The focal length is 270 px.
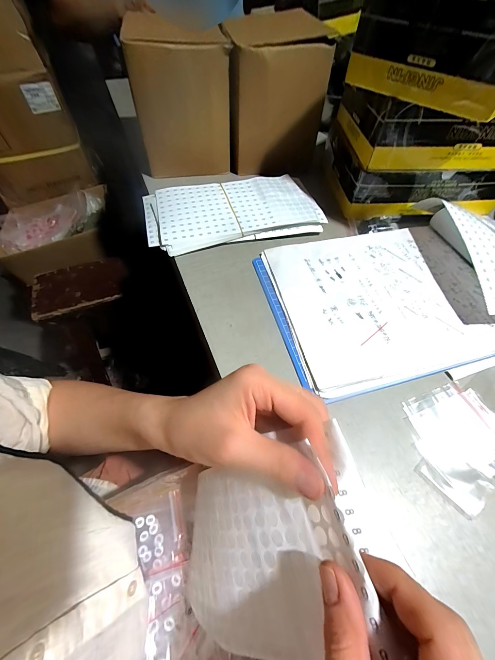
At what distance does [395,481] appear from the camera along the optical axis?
23.4cm

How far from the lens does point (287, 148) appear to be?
48.7cm

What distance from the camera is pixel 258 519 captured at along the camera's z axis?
0.205m

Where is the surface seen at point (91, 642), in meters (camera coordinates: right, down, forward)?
(-0.119, 0.239, 0.208)

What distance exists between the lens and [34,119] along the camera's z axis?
73.7 cm

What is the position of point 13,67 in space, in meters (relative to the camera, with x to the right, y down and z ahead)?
(-0.555, -0.622, 0.644)

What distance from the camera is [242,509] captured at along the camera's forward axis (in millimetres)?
216

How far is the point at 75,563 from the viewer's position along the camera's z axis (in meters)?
0.221

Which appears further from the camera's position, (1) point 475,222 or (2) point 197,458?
(1) point 475,222

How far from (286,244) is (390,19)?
0.239 m

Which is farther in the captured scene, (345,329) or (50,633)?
(345,329)

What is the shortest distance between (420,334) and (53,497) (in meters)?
0.386

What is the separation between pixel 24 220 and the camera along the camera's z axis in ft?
2.712

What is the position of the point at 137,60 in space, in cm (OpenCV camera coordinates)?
(-12.9, -31.6, 31.9)

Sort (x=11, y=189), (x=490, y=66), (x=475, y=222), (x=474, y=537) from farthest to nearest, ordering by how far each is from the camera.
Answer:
(x=11, y=189), (x=475, y=222), (x=490, y=66), (x=474, y=537)

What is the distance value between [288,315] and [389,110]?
0.863 feet

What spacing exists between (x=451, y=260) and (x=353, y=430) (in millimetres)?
282

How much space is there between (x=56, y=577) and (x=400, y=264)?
47.5 centimetres

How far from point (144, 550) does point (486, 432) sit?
371mm

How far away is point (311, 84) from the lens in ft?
1.292

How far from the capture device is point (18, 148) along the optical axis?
78.2cm

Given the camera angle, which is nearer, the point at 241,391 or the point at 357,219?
the point at 241,391

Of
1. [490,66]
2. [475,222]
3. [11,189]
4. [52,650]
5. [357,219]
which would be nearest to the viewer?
[52,650]
